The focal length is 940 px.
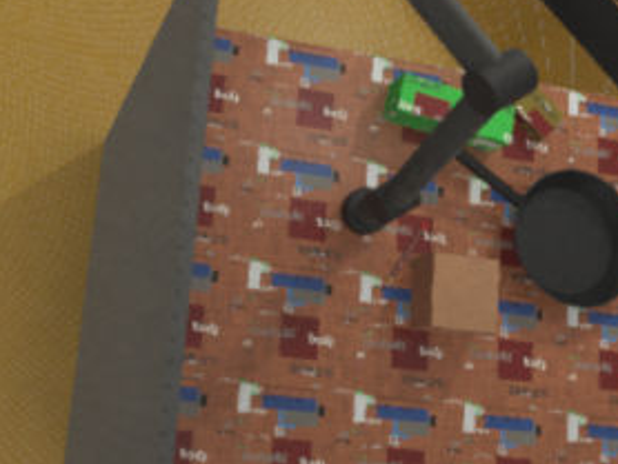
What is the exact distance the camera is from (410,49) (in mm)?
2704

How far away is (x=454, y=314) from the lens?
1519mm

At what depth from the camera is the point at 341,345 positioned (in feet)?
5.04

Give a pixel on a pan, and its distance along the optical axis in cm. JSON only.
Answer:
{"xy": [570, 234], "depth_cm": 169.9}

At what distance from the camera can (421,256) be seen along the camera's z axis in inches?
61.76

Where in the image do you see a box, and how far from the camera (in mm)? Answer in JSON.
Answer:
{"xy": [432, 103], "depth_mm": 1581}

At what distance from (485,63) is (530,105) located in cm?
64.2

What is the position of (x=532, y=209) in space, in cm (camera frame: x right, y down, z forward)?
(38.8, -4.1, 168.3)

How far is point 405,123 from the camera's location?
63.68 inches

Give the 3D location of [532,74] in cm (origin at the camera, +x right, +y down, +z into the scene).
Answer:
(25.1, -17.9, 107.5)

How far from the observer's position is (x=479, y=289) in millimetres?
1539

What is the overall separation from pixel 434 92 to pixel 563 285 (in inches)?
16.06

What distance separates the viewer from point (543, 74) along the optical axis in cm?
283.4

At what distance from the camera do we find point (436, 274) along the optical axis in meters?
1.52
